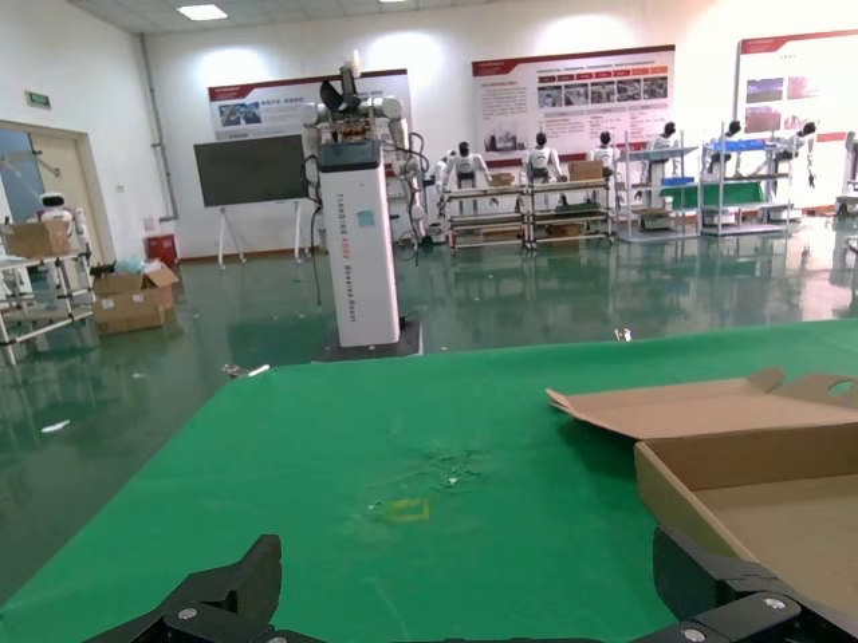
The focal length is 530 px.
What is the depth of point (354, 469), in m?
0.600
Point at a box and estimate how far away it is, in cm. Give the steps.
Position in the image: (24, 240)
Opposite edges: (35, 222), (37, 258)
Span in the image = sqrt((37 - 35)^2 + (258 - 222)^2) = 36 px
Physical span: about 29.4 cm
Depth = focal length * physical span / span in the image = 530 * 29.4 / 36 = 432.8 cm
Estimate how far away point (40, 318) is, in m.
4.512
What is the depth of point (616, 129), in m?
6.407
